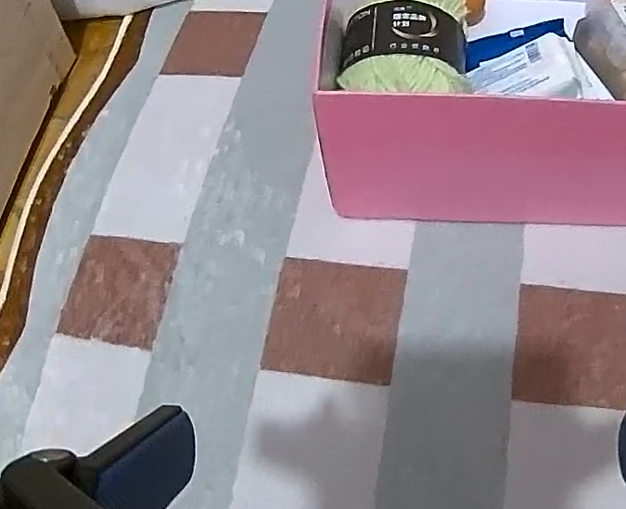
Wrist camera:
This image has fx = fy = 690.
> dist pixel (12,71) to pixel (614,129) (cm)?
38.1
> Could you estimate how far pixel (546,78) is from the camera (cm)?
37.8
> Give me the range from the camera to pixel (12,71). (in cm)
43.3
> How far is pixel (385,261) from where the picture was taken (cm)?
39.1
